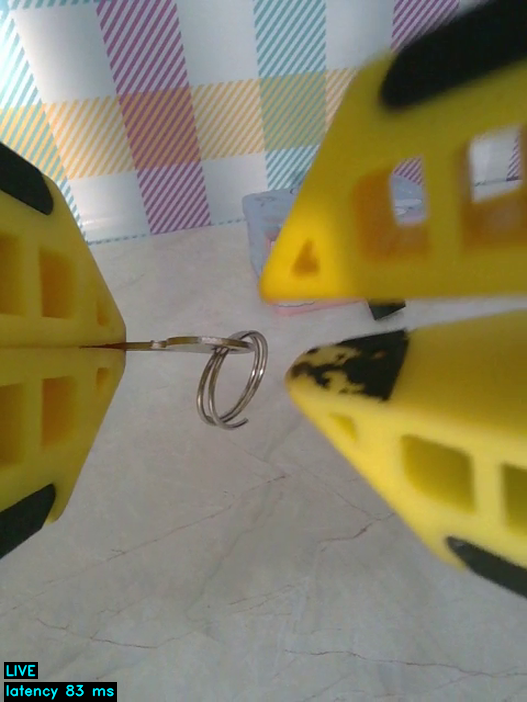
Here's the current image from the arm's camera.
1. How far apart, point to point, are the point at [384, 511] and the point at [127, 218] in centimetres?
51.6 centimeters
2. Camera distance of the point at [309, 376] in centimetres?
7.4 centimeters
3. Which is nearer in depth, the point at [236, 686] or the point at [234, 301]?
the point at [236, 686]
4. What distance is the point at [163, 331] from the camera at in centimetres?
39.0 centimeters
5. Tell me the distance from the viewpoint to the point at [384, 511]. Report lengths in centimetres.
23.1 centimeters
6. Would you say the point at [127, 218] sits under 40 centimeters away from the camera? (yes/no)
no
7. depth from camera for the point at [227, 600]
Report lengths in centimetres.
20.1 centimeters
